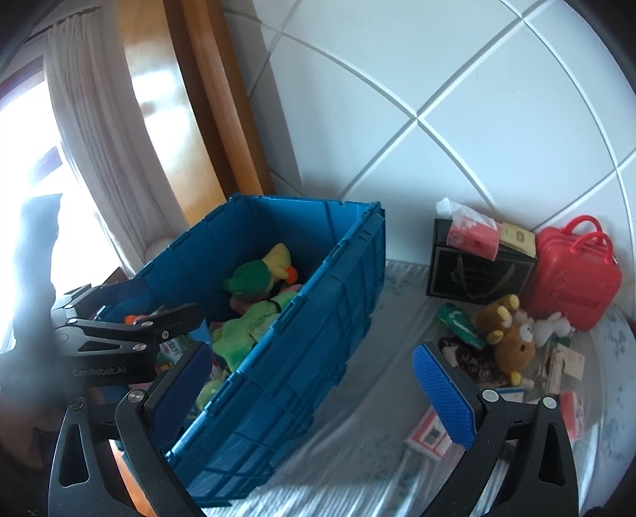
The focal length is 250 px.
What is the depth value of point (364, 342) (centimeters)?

I'd estimate 53.5 centimeters.

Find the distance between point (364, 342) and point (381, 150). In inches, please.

It's about 18.3 inches.

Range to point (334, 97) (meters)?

0.454 meters, roughly.

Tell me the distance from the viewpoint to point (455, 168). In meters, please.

Approximately 0.486 meters.

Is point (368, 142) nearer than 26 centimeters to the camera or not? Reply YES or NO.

NO

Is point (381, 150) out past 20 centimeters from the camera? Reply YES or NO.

YES

